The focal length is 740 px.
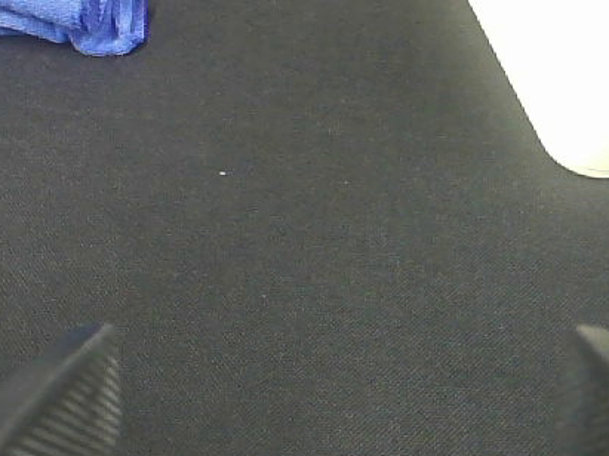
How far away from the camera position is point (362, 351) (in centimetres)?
38.9

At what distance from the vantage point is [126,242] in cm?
43.1

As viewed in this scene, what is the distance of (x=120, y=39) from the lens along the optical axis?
52.4 centimetres

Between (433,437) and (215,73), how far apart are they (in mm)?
287

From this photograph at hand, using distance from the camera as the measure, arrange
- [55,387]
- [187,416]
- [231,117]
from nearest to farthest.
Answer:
[55,387] < [187,416] < [231,117]

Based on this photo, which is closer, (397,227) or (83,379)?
(83,379)

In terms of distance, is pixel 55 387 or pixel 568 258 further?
pixel 568 258

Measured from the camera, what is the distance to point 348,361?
1.267 ft

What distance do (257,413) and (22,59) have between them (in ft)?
1.013

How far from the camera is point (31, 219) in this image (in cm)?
44.1

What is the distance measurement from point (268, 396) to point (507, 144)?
0.225 m

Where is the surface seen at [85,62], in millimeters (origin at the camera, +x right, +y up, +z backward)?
(-152, 115, -521)

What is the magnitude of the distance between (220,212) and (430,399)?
0.164 metres

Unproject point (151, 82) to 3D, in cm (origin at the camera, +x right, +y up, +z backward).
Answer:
(-10.4, 10.0, -50.8)

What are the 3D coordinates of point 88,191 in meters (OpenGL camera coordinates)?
(-0.130, 0.022, -0.453)

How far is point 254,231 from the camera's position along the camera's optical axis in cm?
43.6

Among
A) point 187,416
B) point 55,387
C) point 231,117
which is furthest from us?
point 231,117

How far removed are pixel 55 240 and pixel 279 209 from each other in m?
0.128

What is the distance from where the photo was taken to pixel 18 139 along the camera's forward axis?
0.478 metres

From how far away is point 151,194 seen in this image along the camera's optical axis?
452 mm

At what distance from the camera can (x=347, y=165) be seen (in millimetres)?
465

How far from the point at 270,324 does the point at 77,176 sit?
158mm
